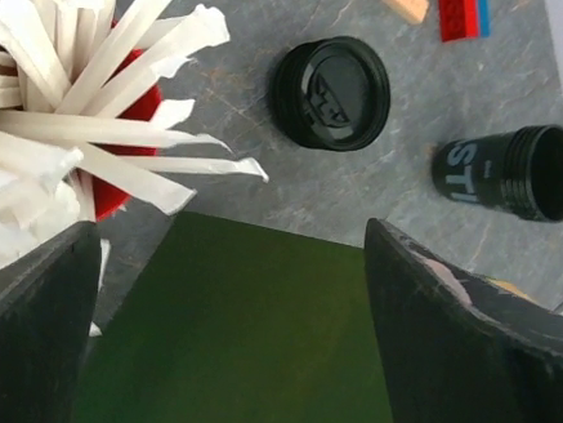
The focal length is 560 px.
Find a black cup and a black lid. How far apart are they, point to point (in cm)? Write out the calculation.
Black cup: pixel (510, 172), depth ~ 49.4 cm
Black lid: pixel (331, 89), depth ~ 45.5 cm
Gap across the image ~ 18.0 cm
Depth gap = 49.4 - 45.5 = 3.9 cm
Total distance = sqrt(gap across the image**2 + depth gap**2) = sqrt(18.0**2 + 3.9**2) = 18.4 cm
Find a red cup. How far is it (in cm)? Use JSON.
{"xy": [108, 201], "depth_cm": 26.5}
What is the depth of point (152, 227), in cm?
42.9
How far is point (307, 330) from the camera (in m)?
0.259
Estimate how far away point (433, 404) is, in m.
0.097
